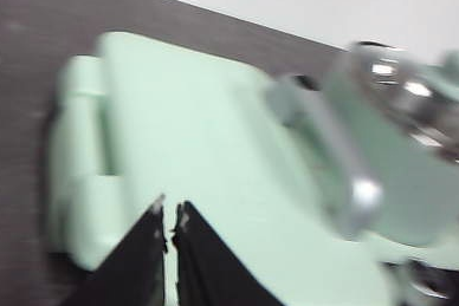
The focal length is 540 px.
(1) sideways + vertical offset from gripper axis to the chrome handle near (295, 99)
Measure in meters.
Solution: right by 0.090 m, down by 0.073 m
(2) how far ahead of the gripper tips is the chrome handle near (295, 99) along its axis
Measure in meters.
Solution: 0.262 m
